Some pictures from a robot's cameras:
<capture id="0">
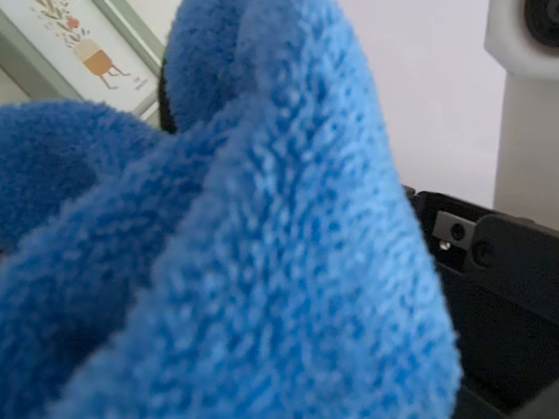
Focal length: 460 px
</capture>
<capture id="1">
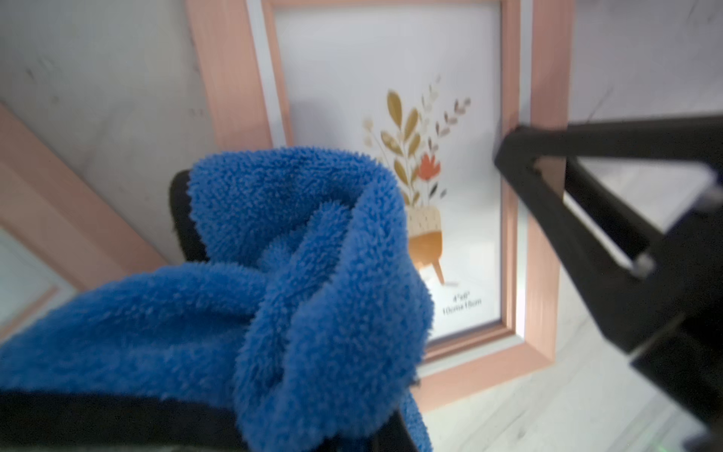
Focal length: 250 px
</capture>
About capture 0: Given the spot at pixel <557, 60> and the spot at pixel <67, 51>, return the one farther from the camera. The spot at pixel <67, 51>.
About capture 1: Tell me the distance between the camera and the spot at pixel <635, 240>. 0.094 m.
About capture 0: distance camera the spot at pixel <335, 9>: 0.065 m.
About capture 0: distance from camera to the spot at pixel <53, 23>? 0.370 m.
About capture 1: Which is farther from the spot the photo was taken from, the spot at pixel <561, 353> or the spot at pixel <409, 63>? The spot at pixel <561, 353>.
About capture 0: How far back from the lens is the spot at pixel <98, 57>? 0.392 m.
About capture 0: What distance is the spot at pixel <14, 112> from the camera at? 0.082 m.
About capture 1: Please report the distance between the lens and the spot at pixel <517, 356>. 0.141 m.
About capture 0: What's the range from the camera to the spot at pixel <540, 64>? 0.118 m.
